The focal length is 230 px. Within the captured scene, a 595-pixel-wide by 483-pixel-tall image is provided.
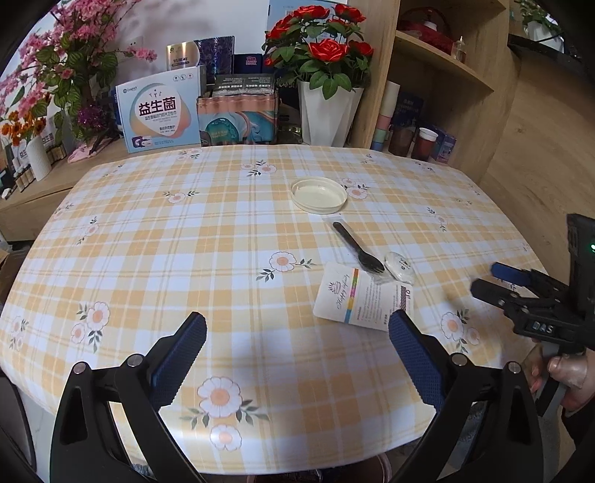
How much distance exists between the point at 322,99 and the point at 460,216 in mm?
412

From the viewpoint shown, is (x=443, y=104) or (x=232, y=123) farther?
(x=443, y=104)

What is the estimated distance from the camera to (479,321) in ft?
0.737

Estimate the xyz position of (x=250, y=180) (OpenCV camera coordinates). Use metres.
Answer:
(-0.080, -0.116, 0.384)

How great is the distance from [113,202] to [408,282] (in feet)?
1.608

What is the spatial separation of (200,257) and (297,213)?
0.150 m

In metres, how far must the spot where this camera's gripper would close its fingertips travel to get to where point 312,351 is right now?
0.092

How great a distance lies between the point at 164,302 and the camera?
0.210m

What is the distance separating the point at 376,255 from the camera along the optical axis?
0.290 metres

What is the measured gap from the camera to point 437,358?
0.214 feet

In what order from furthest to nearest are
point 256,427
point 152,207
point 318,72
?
1. point 318,72
2. point 152,207
3. point 256,427

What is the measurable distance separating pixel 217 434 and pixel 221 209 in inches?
11.31

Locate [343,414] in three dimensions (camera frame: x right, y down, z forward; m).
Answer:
(0.041, 0.144, 0.155)

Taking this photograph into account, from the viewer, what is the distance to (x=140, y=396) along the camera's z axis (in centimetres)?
4.5

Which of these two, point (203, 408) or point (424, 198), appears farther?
point (424, 198)

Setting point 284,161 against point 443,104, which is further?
point 443,104

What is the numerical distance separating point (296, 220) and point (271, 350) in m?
0.185

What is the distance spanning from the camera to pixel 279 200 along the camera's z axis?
0.350m

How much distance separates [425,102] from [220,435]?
1.142 meters

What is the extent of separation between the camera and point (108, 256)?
0.237 meters

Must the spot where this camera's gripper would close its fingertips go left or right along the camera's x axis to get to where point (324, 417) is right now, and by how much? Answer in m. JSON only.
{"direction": "right", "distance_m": 0.024}

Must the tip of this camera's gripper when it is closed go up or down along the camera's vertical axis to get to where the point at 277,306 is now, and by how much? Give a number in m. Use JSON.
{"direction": "down", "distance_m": 0.026}

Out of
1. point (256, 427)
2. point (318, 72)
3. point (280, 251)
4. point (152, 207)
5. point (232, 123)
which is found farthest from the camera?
point (232, 123)

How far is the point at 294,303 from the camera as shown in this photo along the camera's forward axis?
23.0cm

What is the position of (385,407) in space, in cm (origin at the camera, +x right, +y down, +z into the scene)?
(8.1, 14.6, 15.9)

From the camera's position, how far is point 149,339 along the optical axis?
17.9 cm

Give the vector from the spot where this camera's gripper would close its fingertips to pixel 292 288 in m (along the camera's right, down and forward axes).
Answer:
(-0.004, 0.010, 0.112)
